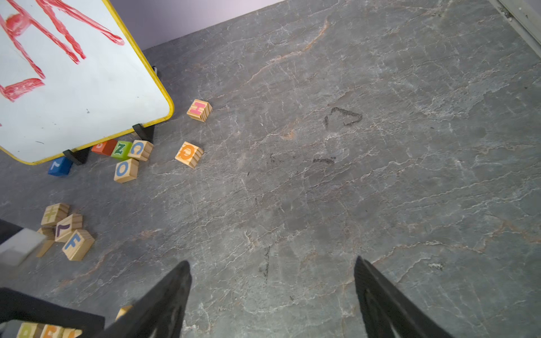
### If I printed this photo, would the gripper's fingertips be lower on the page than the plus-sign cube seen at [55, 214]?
yes

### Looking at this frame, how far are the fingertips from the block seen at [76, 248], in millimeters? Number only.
340

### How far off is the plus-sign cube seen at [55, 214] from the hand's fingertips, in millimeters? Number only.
411

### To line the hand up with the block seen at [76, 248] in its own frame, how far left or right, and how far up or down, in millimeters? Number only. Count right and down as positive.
-284, 135

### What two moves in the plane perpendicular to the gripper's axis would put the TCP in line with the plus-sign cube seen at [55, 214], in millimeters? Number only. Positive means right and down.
-353, 116

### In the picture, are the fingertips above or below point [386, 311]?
above

